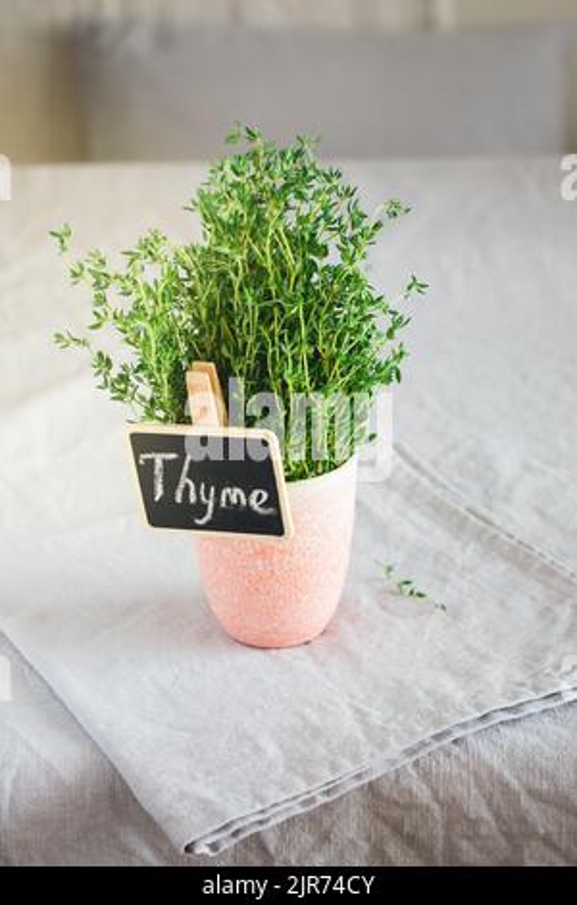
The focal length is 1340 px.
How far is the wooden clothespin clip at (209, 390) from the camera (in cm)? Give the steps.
Edges: (199, 362), (210, 427)
Physical size: about 4.2 cm
Size in pixels = sqrt((210 - 199)^2 + (427 - 362)^2) = 66 px
Depth = focal length * physical size / size in pixels = 1340 * 4.2 / 66 = 85.3 cm
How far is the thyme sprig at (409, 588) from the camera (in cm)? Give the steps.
Edges: (380, 567), (445, 611)
Physical size: about 5.9 cm
Size in pixels = sqrt((445 - 380)^2 + (611 - 567)^2) = 78 px
Depth = focal length * physical size / size in pixels = 1340 * 5.9 / 78 = 101.4 cm
